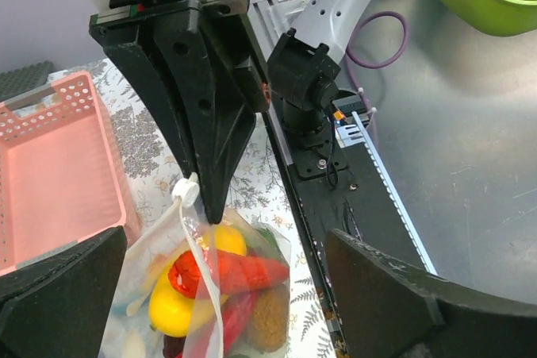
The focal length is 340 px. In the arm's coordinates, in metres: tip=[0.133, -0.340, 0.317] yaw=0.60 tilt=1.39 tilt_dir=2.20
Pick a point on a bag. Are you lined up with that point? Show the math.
Bag: pixel (206, 286)
Where the gripper would land if lowered vertically: (265, 331)
Offset right in the image ≈ -0.018 m
Offset up in the image ≈ -0.008 m (measured in the arm's xy plane; from this camera angle, the point appears above the landing spot)
Image right, in the arm's axes = (cos(yaw), sin(yaw)) = (cos(0.60), sin(0.60)) = (0.825, 0.565)
Image up, in the arm's axes = (-sin(yaw), cos(yaw)) = (-0.565, 0.825)
Move = offset right * image right + offset up * image up = -0.018 * (0.825, 0.565) + (-0.008) * (-0.565, 0.825) = (-0.010, -0.017) m
New position = tip + move = (0.133, -0.340) + (-0.010, -0.017) = (0.123, -0.357) m
Distance to move = sqrt((-0.010)^2 + (-0.017)^2) = 0.01972 m
Lined up (within 0.02 m)? 0.01972 < 0.02, so yes
